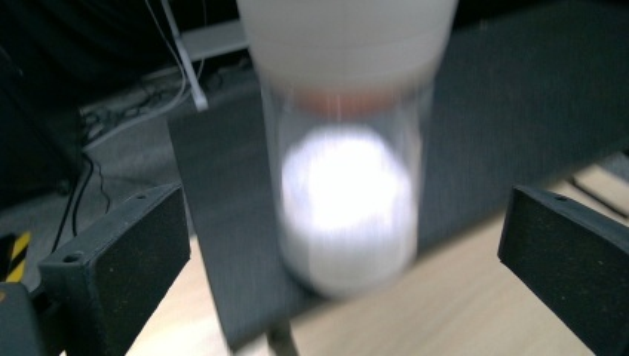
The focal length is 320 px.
[request] As seen in the photo, which lies farther from the camera: the surface at [384, 337] or the surface at [224, 17]?
[reply] the surface at [224, 17]
[request] I'd like the distance from the camera to the surface at [491, 54]. [centimetres] Round it.
[reply] 35 cm
[request] Distance from camera: which is greater, the surface at [217, 165] or the surface at [54, 186]?
[reply] the surface at [54, 186]
[request] The surface at [269, 181] closer than 10 cm to the lens? (Y/N)
[reply] N
[request] Please tell me the depth of the surface at [80, 184] as seen from the camera. [centimetres] Round it.
[reply] 145 cm
[request] Between the surface at [80, 184] and the surface at [491, 54], how far is it, in centimetres? Round it.
[reply] 167 cm
